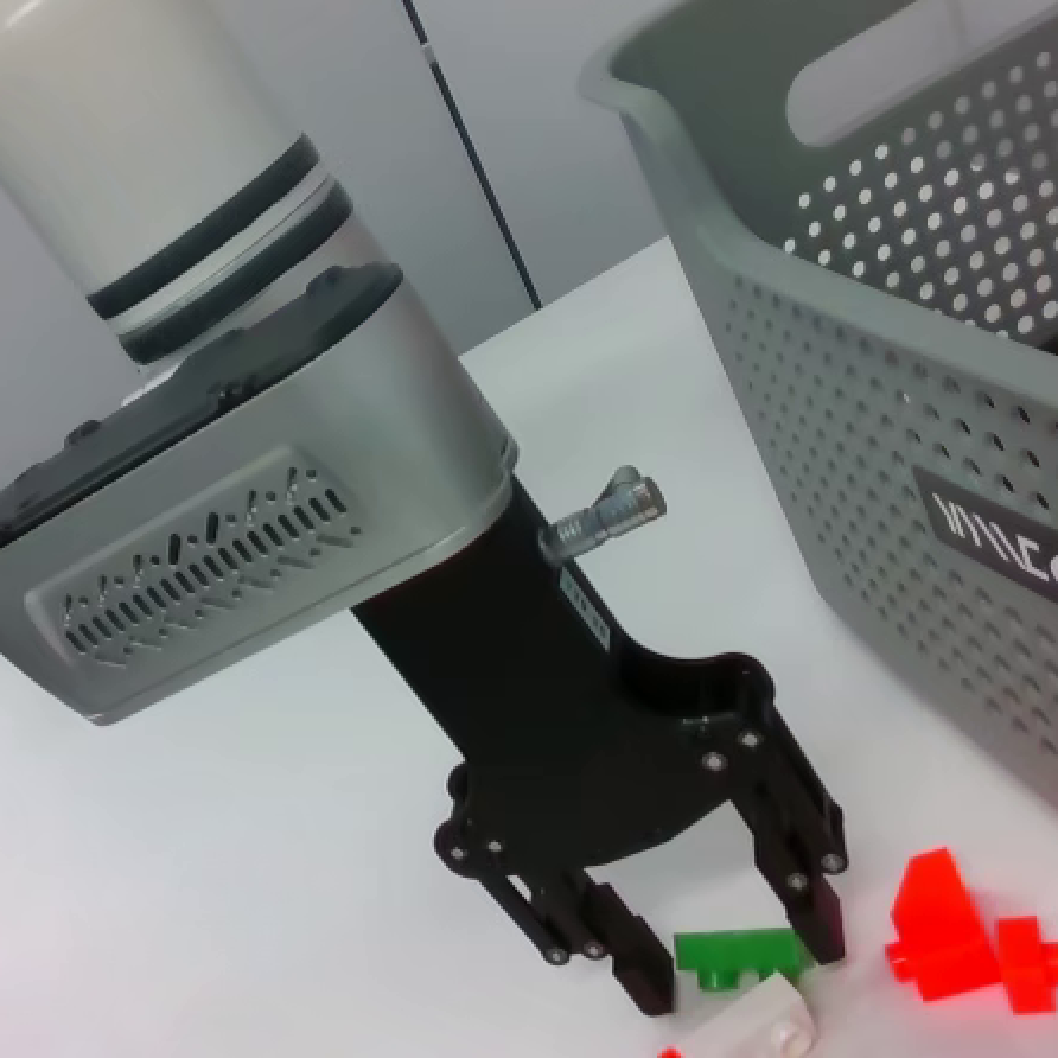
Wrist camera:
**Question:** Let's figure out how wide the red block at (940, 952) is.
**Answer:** 0.019 m

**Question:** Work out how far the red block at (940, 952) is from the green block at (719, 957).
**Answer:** 0.055 m

